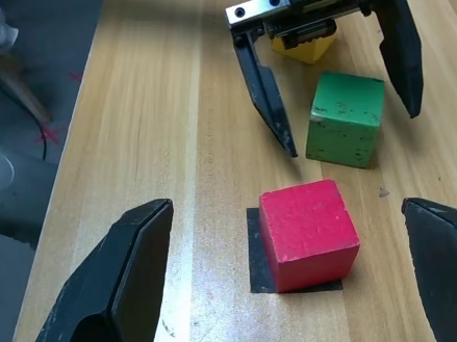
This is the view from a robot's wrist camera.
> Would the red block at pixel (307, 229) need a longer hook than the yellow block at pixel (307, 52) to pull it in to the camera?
no
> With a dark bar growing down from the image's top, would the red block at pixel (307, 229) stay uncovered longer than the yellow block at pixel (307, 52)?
yes
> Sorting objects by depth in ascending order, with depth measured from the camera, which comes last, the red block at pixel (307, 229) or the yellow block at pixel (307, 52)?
the yellow block
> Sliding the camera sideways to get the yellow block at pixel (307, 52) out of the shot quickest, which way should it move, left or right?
left
